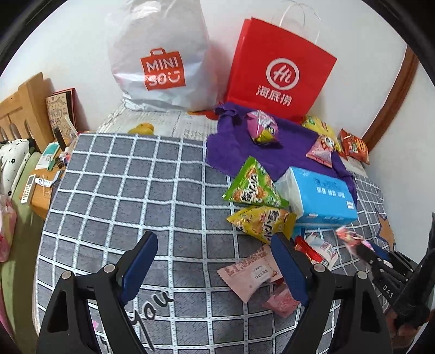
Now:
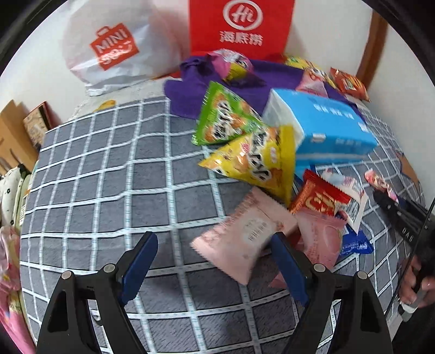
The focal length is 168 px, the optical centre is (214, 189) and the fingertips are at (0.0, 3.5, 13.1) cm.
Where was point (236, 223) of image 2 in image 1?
[250, 265]
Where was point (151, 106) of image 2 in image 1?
[189, 148]
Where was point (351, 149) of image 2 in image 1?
[336, 222]
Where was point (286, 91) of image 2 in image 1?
[300, 170]
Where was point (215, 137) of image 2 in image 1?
[241, 199]
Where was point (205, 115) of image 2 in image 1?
[238, 180]
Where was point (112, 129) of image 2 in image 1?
[154, 161]
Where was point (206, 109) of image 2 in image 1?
[240, 176]
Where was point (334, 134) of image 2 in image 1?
[324, 213]
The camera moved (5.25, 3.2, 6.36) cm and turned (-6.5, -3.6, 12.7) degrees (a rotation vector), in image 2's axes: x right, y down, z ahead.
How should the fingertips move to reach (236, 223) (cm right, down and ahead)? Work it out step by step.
Match in image 1: (250, 265)
Lens distortion: too large to triangulate
Depth ≈ 12.9 cm
Right of the camera = (x - centre x) · depth / focal length = (236 - 214) · 12.9 / 168 = 1.7 cm
Down from the camera = (y - centre y) · depth / focal length = (223 - 189) · 12.9 / 168 = 2.6 cm
Offset = (right, down, depth) - fingertips = (1.7, 2.6, 12.9) - (0.0, 3.5, 13.1) = (1.7, -0.9, -0.2) cm
Between the fingers? yes
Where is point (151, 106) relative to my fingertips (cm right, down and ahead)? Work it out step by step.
Match in image 1: (189, 148)
Lens distortion: too large to triangulate
Depth ≈ 22.0 cm
Right of the camera ≈ -9.7 cm
Down from the camera ≈ -12.7 cm
Offset = (right, down, depth) - fingertips = (-9.7, -12.7, 22.0) - (0.0, 3.5, 13.1) = (-9.7, -16.2, 8.9) cm
Between the fingers? no
